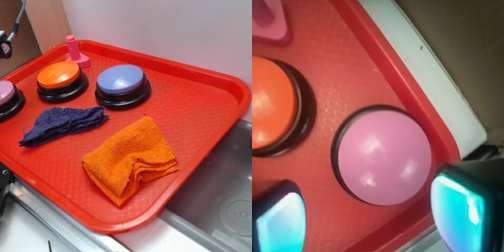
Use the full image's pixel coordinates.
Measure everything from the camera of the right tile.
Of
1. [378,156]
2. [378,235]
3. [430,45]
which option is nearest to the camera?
[378,156]

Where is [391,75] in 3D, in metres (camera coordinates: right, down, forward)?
(0.012, -0.046, 0.161)

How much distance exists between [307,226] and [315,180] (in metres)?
0.04

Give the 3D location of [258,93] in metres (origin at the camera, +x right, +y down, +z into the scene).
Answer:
(-0.087, -0.024, 0.120)

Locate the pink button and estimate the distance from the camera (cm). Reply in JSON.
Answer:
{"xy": [383, 154], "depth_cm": 12.6}

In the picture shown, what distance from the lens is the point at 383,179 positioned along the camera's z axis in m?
0.13

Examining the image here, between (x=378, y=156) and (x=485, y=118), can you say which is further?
(x=485, y=118)

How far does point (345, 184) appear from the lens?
125mm

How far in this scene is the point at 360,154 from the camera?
0.410ft

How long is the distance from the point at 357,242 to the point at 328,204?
46mm

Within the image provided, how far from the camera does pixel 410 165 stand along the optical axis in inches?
5.06

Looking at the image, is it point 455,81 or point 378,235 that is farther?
point 455,81

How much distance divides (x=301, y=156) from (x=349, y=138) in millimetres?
60

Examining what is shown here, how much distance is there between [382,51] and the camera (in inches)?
6.05

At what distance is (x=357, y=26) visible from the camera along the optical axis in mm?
160

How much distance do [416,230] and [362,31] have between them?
18.4 cm

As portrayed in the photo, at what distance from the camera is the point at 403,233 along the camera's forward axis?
145 mm

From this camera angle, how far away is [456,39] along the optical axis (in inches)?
5.94

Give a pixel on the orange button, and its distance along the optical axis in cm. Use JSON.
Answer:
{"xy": [252, 102], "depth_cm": 11.9}
